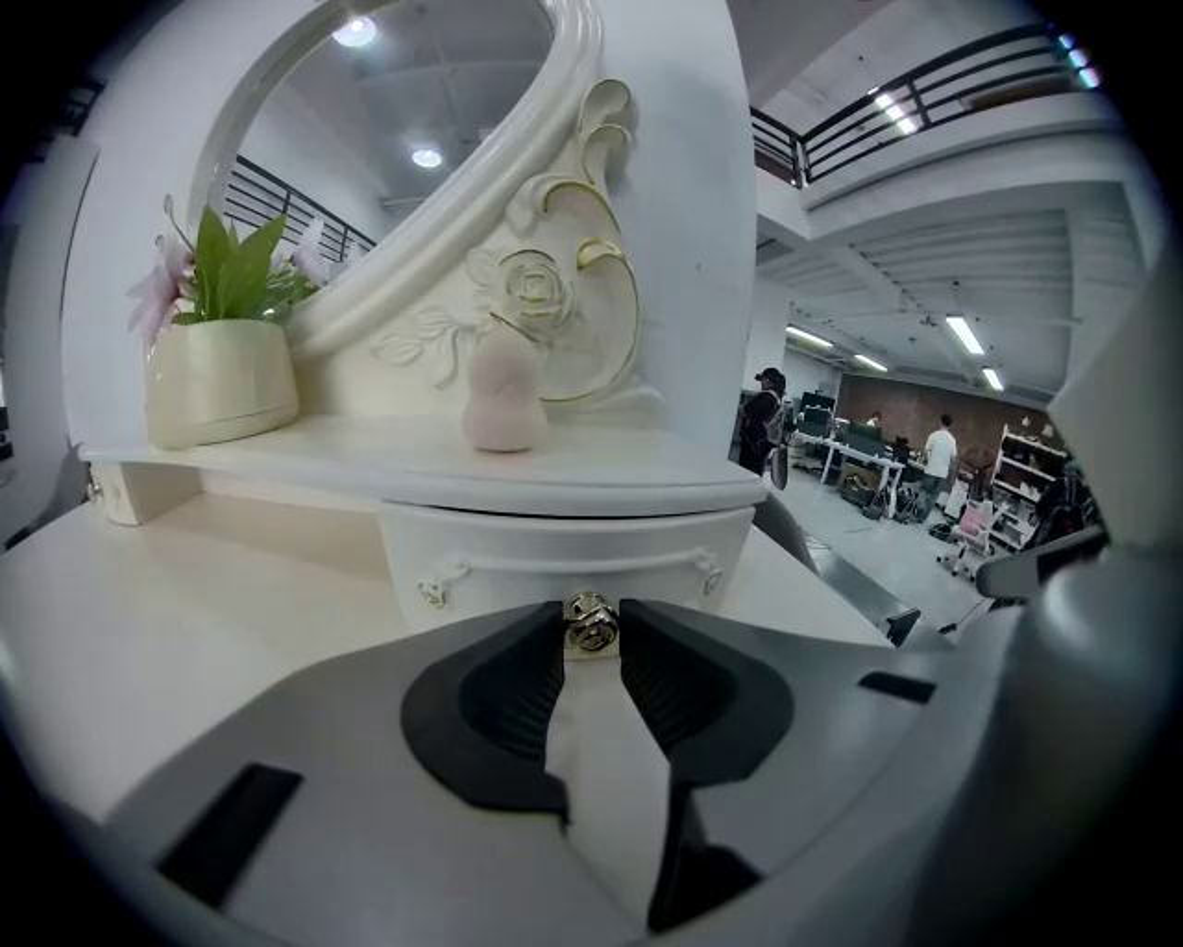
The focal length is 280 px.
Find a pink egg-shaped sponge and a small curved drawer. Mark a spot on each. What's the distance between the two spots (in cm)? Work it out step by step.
Pink egg-shaped sponge: pixel (501, 398), depth ~ 11.9 cm
Small curved drawer: pixel (555, 553), depth ~ 10.4 cm
Gap in the image plane ~ 6.9 cm
Depth gap = 11.9 - 10.4 = 1.5 cm
Distance = sqrt(gap in the image plane**2 + depth gap**2) = sqrt(6.9**2 + 1.5**2) = 7.1 cm
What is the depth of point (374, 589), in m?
0.15
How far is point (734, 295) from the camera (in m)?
0.25
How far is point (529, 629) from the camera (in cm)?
7.9
